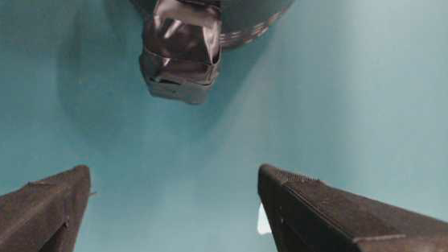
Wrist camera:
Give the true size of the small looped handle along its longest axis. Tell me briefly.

About 3.0 cm.

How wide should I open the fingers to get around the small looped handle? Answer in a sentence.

I'd put it at 2.1 cm.

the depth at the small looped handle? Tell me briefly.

About 13.9 cm.

